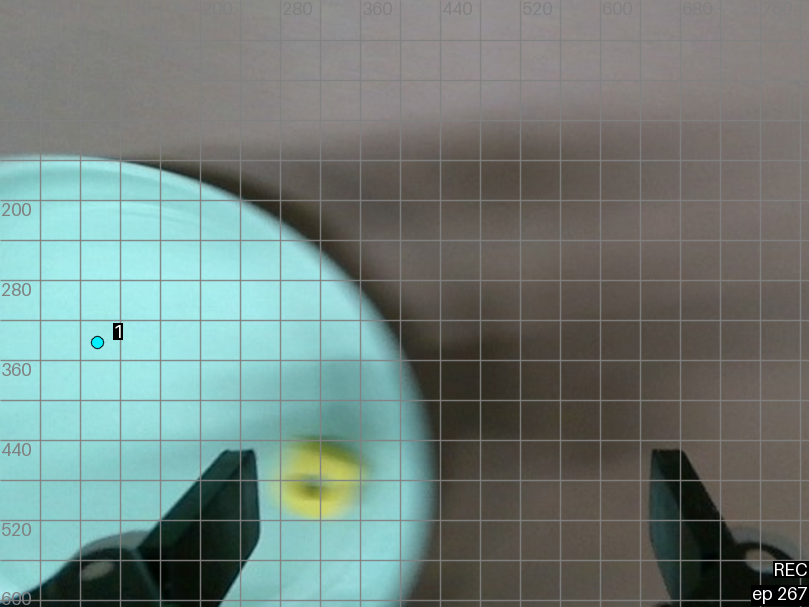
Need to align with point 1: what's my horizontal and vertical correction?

Adjust 12.2 centimeters left and 1.4 centimeters up.

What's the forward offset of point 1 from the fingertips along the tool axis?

About 5.5 centimeters, forward only.

